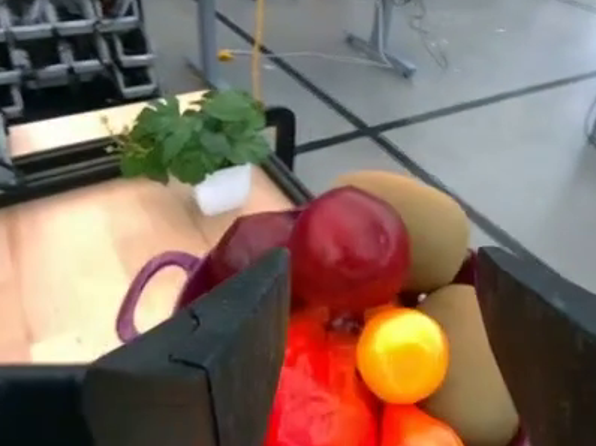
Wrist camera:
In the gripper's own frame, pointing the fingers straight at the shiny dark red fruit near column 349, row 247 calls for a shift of 0.6 cm to the left and 2.6 cm down.
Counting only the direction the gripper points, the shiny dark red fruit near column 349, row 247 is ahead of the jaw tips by 5.8 cm.
